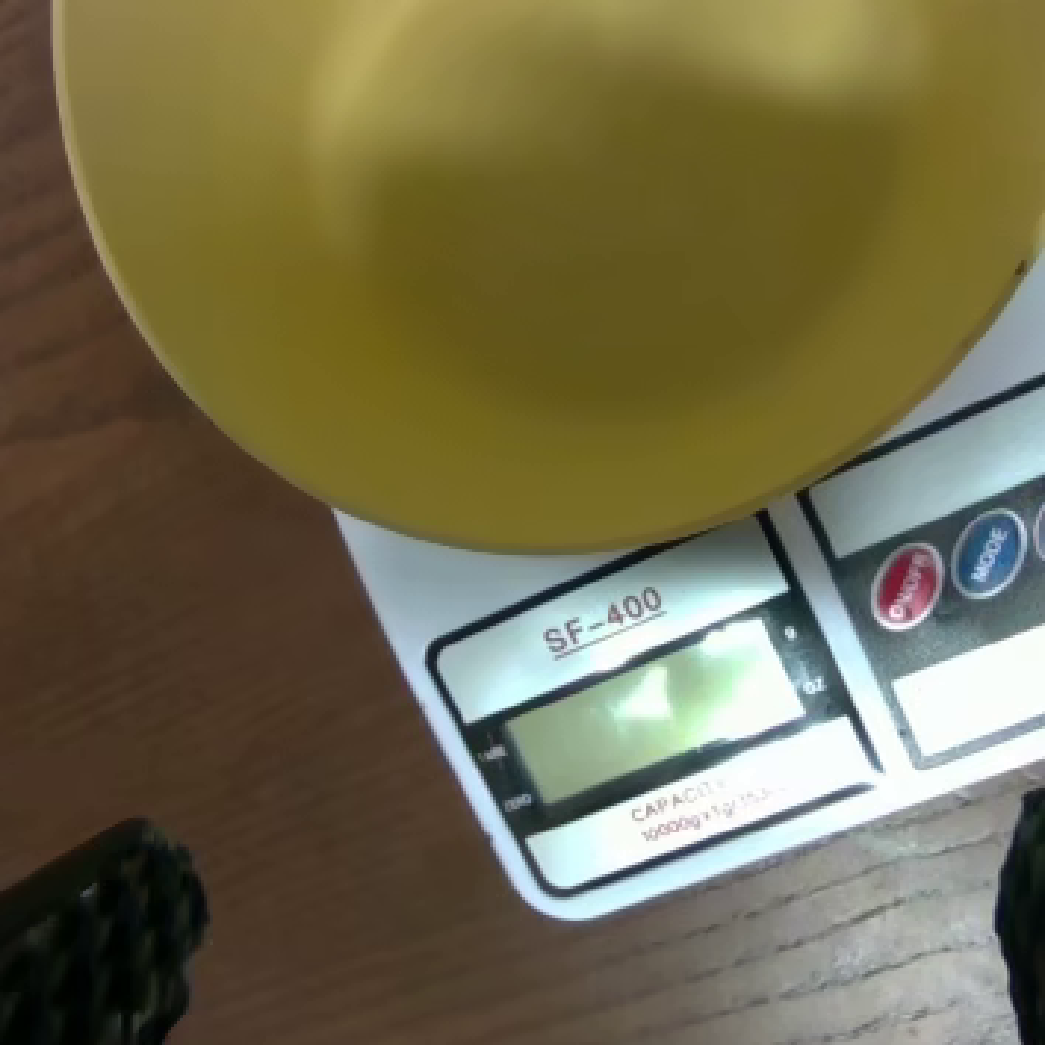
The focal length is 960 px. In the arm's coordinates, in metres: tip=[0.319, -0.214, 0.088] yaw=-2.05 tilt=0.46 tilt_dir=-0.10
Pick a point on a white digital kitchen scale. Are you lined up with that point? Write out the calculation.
White digital kitchen scale: at (704, 695)
Going straight down, the gripper lands at: (671, 709)
Offset right in the picture ≈ 0.006 m
Offset up in the picture ≈ 0.003 m
Picture right, in the arm's axes = (cos(yaw), sin(yaw)) = (cos(-2.05), sin(-2.05)) = (-0.461, -0.887)
Picture up, in the arm's axes = (-sin(yaw), cos(yaw)) = (0.887, -0.461)
Move = offset right · picture right + offset up · picture up = 0.006 · (-0.461, -0.887) + 0.003 · (0.887, -0.461) = (0.000, -0.007) m
Goal = tip + move = (0.319, -0.214) + (0.000, -0.007) = (0.319, -0.221) m
Distance to move = √(0.000² + (-0.007)²) = 0.007 m
Lined up (within 0.02 m)? 0.007 < 0.02, so yes
